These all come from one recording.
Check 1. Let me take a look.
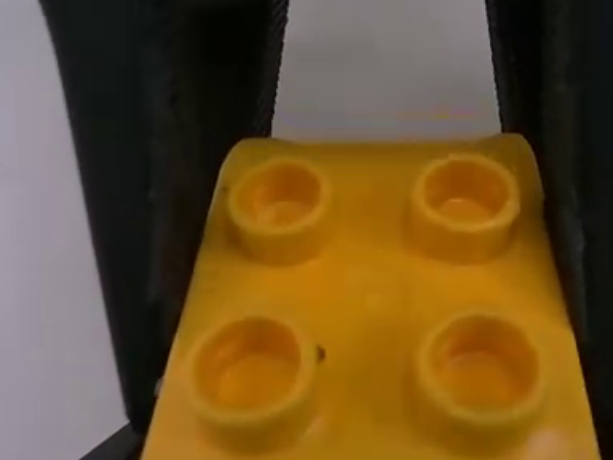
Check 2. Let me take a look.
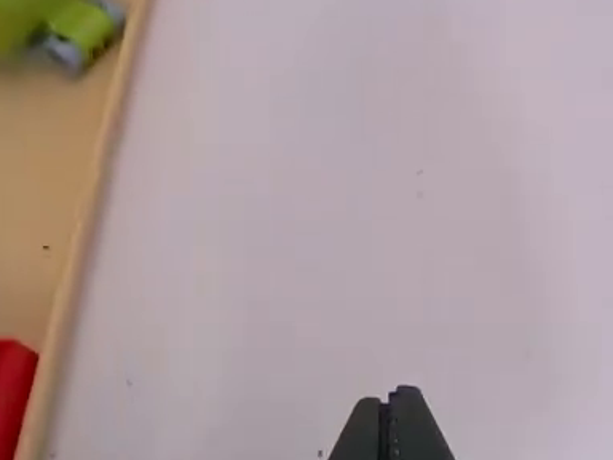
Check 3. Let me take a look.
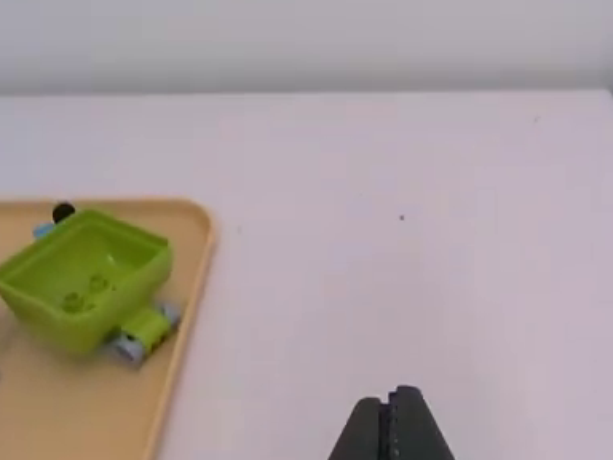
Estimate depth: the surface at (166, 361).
32.5 centimetres
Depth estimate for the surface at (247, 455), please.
28.5 centimetres
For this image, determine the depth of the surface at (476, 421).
28.6 centimetres
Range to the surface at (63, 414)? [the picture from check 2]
19.7 centimetres
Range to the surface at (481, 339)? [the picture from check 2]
19.2 centimetres
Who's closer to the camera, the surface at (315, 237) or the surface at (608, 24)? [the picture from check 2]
The surface at (315, 237)
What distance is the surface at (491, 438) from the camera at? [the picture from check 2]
17.9 centimetres
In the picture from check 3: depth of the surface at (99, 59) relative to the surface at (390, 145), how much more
9.7 centimetres
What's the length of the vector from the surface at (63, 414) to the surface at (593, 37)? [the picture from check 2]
24.2 centimetres
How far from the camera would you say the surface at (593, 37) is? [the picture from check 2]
24.8 centimetres
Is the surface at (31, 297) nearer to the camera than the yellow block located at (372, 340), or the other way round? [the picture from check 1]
The yellow block located at (372, 340)
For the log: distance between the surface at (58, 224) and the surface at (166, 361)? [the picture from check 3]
9.1 centimetres
